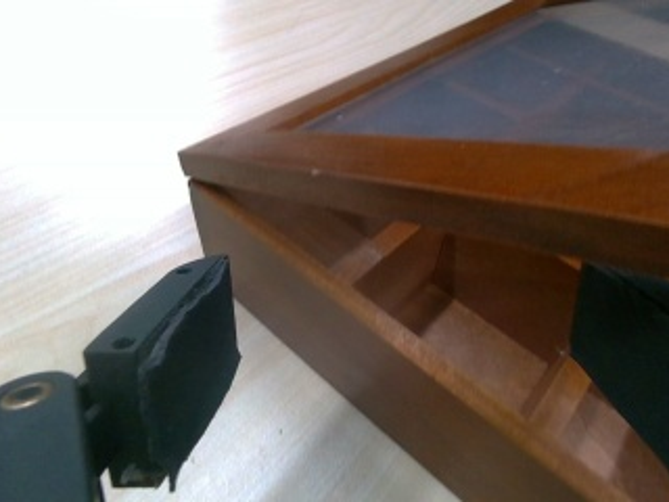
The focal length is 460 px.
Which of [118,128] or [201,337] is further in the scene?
[118,128]

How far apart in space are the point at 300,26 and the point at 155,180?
214 millimetres

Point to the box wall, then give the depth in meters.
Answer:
(356, 346), 0.132 meters

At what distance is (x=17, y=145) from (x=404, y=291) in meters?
0.219

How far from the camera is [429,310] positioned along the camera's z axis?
185 mm

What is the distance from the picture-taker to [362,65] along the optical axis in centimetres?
33.2

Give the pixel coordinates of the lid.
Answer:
[500, 178]

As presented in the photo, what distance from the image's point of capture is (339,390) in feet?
0.524

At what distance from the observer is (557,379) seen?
0.113 metres

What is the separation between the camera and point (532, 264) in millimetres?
151

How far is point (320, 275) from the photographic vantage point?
131mm

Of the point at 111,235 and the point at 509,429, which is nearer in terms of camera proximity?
the point at 509,429

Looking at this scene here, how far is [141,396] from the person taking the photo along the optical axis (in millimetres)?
64

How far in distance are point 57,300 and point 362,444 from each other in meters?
0.131

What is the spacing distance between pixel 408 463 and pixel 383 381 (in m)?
0.036

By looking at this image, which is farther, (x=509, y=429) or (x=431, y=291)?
(x=431, y=291)

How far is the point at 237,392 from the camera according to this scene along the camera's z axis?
162mm

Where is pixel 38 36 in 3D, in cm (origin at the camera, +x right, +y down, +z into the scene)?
(-20.9, -15.2, 33.1)

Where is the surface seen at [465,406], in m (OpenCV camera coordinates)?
(0.032, 0.038, 0.108)
